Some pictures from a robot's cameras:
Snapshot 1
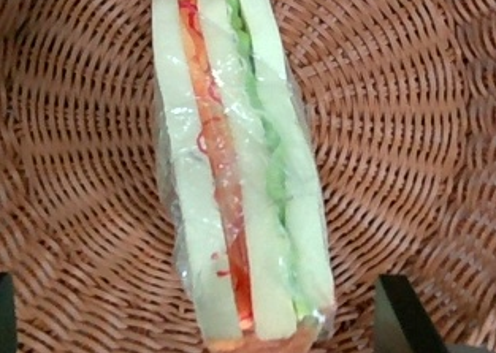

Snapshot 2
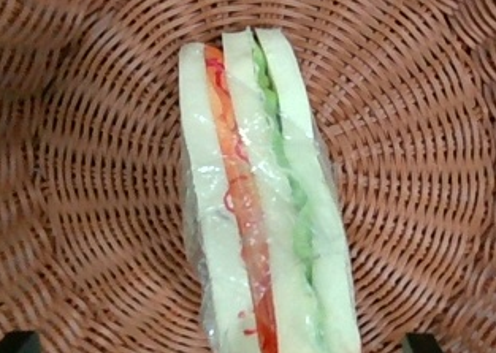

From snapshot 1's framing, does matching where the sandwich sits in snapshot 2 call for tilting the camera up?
yes

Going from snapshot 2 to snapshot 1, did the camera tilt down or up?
down

